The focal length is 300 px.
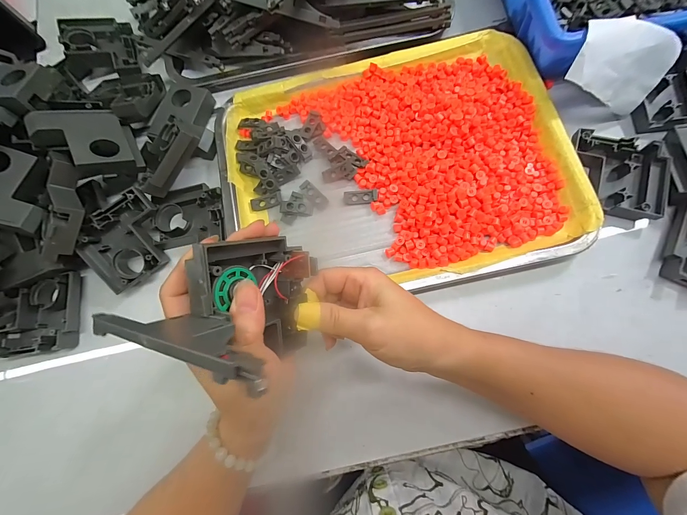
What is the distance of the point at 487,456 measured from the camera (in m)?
0.330

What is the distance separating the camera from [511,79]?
32.2 cm

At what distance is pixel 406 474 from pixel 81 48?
584 mm

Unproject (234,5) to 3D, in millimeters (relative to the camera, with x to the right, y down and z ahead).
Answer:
(-114, -266, 311)

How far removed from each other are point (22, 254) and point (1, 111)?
0.135m

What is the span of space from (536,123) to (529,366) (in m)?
0.245

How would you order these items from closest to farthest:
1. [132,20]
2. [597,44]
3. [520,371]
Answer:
1. [520,371]
2. [597,44]
3. [132,20]

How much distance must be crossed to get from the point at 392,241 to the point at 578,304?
181 mm

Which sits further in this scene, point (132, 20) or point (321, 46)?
point (132, 20)

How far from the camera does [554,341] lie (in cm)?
26.9

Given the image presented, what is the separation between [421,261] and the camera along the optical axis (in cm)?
28.5

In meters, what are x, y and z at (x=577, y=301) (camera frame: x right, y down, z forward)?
(0.218, 0.041, 0.276)

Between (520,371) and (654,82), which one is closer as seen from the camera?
(520,371)

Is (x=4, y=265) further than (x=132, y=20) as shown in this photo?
No

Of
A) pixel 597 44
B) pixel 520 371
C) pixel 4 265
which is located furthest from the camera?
pixel 4 265

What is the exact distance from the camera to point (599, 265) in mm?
284

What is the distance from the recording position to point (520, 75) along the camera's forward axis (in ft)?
1.038

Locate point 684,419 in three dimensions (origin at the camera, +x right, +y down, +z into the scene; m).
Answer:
(0.223, 0.106, 0.193)

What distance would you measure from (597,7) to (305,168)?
340mm

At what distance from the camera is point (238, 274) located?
6.73 inches

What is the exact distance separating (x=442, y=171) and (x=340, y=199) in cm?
10.6

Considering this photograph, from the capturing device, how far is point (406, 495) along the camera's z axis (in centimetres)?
24.0

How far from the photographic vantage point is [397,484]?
0.831 feet
